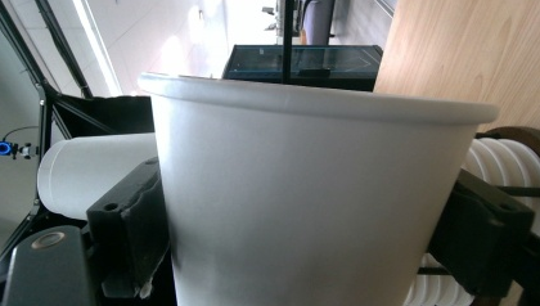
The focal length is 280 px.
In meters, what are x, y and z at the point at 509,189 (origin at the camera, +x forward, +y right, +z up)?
(0.181, 0.156, -0.024)

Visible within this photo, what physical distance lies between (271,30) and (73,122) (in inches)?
145.85

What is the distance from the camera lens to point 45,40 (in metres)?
1.934

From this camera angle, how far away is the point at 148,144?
199mm

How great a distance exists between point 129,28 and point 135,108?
75.76 inches

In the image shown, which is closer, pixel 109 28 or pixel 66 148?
pixel 66 148

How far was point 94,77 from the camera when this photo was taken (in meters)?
2.500

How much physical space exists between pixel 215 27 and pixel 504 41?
14.891ft

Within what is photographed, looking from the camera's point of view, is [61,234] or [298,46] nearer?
[61,234]

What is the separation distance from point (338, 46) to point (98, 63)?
6.972 ft

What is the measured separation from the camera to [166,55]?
11.717 ft

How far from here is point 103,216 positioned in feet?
0.199

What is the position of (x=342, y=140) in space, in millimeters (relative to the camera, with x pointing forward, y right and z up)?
(48, 12, 2)

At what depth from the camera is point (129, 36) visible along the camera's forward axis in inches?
112.77

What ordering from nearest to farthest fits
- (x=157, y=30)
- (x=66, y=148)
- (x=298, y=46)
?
1. (x=66, y=148)
2. (x=298, y=46)
3. (x=157, y=30)

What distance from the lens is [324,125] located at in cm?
4.7

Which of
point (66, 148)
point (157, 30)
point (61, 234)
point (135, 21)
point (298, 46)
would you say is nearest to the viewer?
point (61, 234)

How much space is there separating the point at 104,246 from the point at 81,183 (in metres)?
0.158

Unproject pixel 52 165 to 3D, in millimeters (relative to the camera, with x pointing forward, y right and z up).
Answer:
(196, -154, -9)

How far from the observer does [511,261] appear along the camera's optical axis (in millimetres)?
63

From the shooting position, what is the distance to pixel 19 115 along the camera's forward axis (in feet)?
6.397

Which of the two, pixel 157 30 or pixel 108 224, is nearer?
pixel 108 224

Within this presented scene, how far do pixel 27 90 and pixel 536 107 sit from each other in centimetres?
258.0
